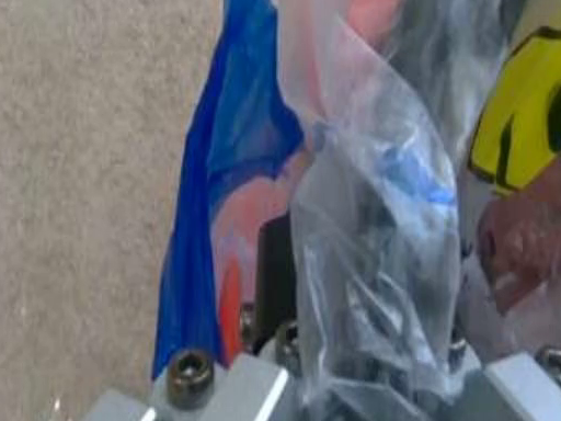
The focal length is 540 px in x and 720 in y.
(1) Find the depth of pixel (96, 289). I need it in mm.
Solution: 365 mm
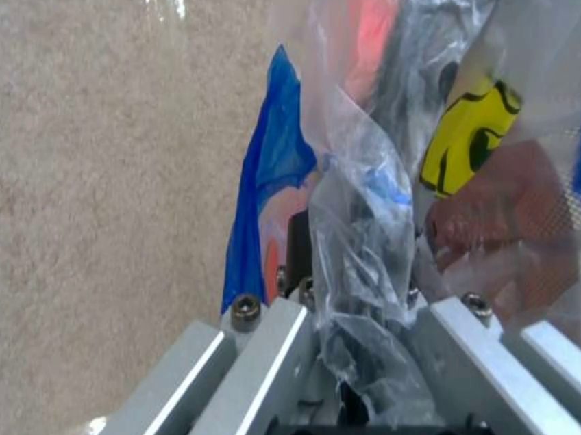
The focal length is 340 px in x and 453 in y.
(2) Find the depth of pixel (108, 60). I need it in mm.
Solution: 375 mm
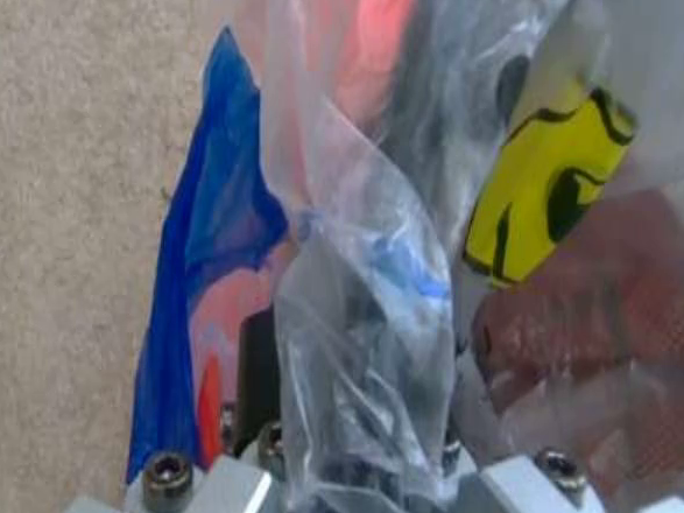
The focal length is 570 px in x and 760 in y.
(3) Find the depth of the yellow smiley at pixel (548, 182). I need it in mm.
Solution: 152 mm
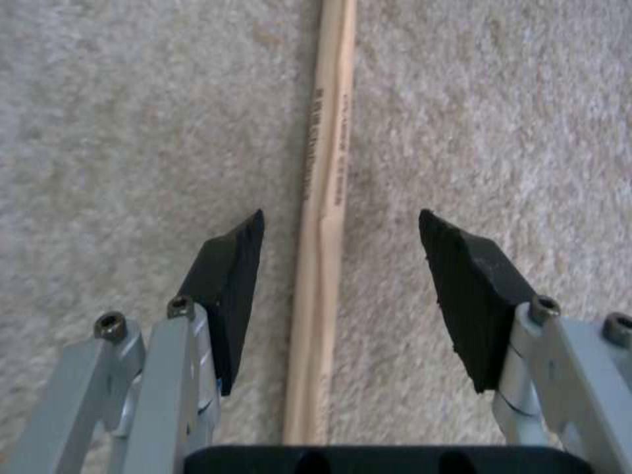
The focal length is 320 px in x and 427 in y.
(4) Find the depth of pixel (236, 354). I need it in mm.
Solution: 88 mm
